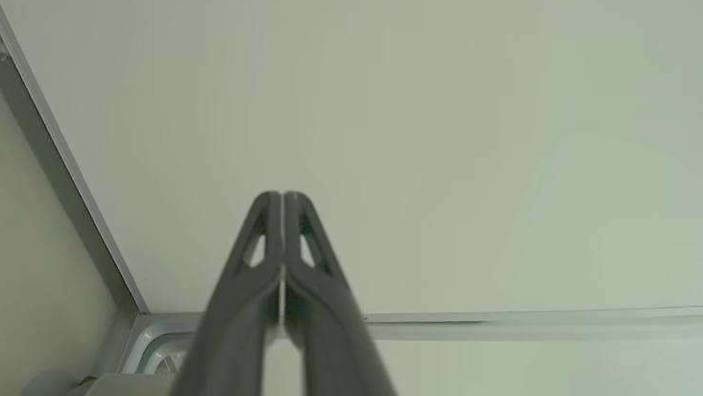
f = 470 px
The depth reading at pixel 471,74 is 583 mm.
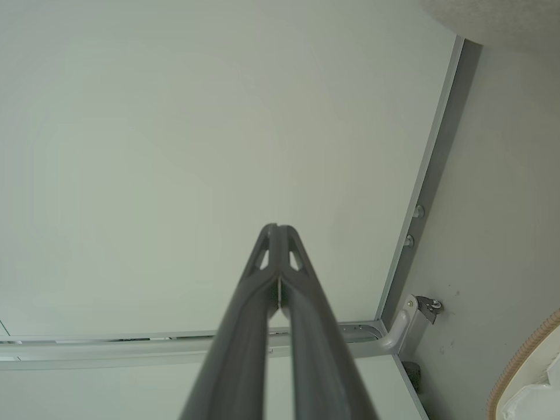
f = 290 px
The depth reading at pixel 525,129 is 503 mm.
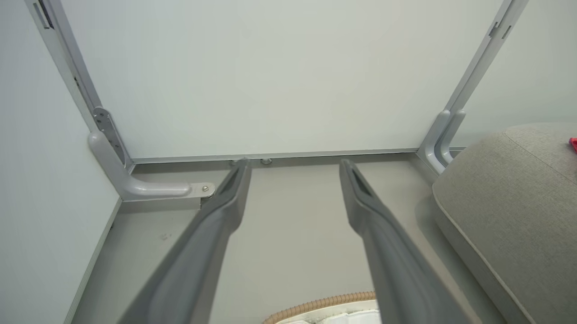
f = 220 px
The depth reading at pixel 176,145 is 588 mm.
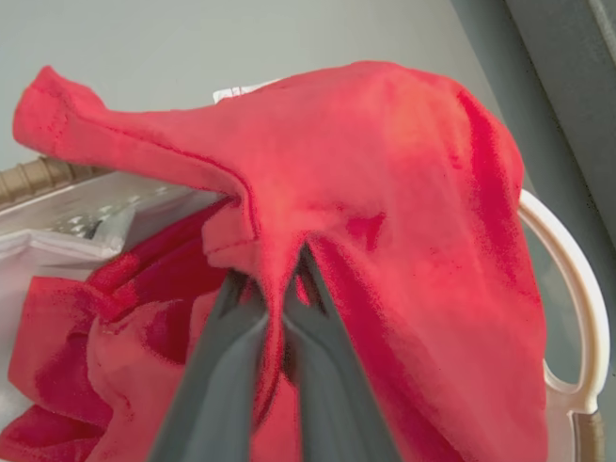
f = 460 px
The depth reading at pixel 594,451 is 219 mm.
